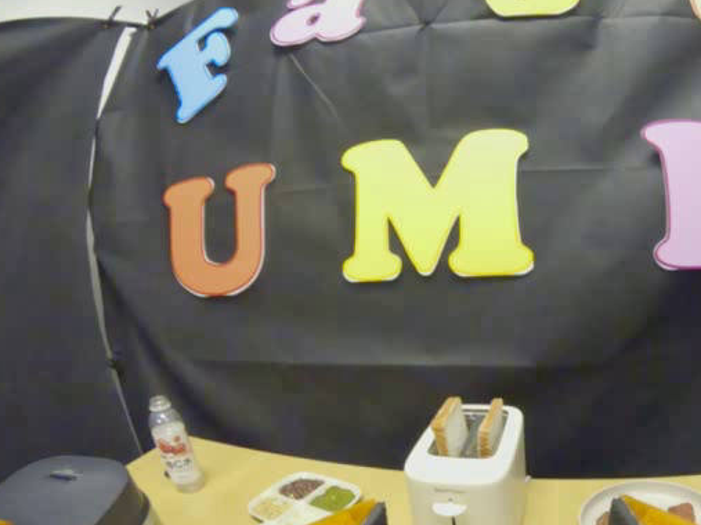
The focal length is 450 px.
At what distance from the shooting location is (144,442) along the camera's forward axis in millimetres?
1089

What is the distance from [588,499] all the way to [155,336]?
1.015 m

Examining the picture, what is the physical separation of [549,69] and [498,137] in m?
0.199

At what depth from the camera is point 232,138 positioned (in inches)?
39.20

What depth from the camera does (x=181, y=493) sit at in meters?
0.691

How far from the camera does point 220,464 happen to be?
80.5cm

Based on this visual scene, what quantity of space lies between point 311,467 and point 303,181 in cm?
63.5

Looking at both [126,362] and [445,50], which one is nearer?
[445,50]

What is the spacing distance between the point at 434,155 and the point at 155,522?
0.816 m

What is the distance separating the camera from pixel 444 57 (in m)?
0.830

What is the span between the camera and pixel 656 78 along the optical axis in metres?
0.654

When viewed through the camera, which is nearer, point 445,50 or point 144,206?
point 445,50

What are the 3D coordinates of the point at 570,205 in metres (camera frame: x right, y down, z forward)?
(0.378, -0.127, 0.717)

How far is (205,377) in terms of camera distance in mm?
995

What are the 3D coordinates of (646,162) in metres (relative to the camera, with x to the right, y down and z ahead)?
(0.506, -0.231, 0.658)

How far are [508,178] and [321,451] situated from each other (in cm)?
73.2

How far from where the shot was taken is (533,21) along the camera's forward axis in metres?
0.757

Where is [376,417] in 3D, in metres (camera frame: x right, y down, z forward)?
(0.041, 0.343, 0.831)

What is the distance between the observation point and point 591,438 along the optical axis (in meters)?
0.663

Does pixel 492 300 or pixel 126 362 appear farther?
pixel 126 362

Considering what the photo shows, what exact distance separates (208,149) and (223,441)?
781 millimetres
